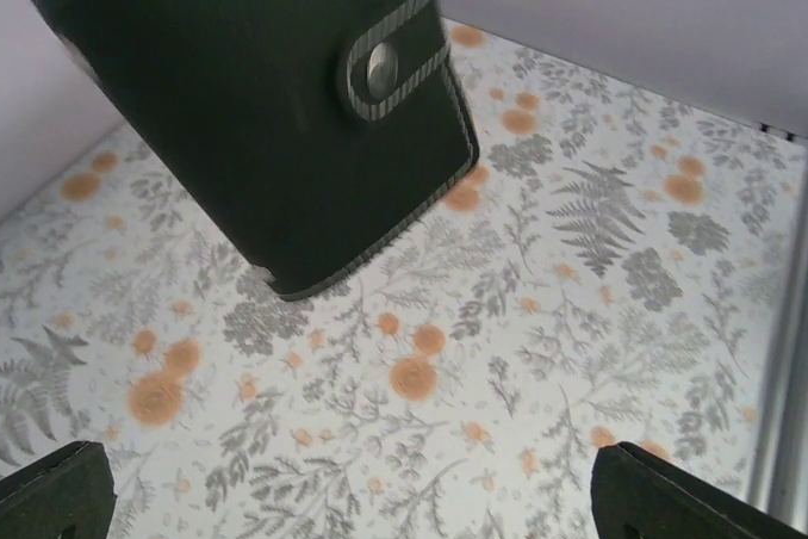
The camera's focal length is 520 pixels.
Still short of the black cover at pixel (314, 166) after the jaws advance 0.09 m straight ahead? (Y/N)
N
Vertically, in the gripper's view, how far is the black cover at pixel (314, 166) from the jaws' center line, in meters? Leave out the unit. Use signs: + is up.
0.043
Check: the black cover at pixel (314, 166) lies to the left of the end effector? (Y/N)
Y
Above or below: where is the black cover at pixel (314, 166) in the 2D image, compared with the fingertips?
above
